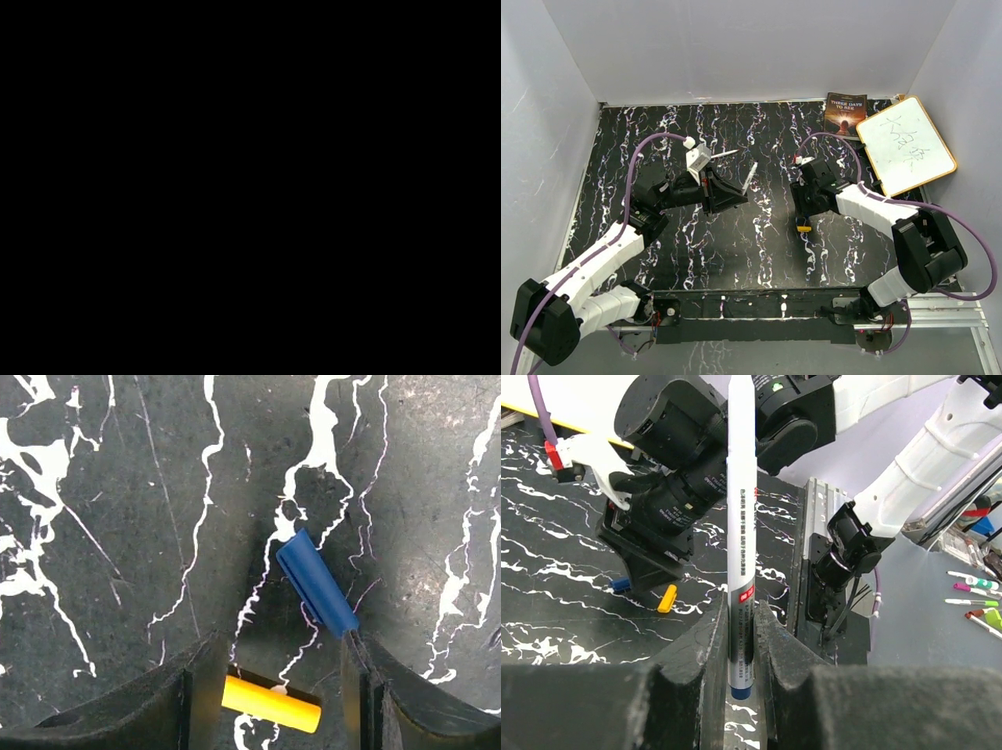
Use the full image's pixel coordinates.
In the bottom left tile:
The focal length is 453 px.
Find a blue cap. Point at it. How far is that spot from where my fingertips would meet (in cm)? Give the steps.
Where the fingertips would meet: at (282, 639), depth ~ 14.9 cm
Blue cap: at (316, 583), depth ~ 16.2 cm
Ahead = object depth - fingertip depth = 16.2 - 14.9 = 1.3 cm
Right of the fingertips ~ 1.1 cm
Down from the fingertips ~ -1.8 cm
Total distance = sqrt(ahead**2 + right**2 + down**2) = sqrt(1.3**2 + 1.1**2 + (-1.8)**2) = 2.5 cm
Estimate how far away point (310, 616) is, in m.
0.173
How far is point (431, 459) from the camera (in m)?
0.148
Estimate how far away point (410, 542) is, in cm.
15.9
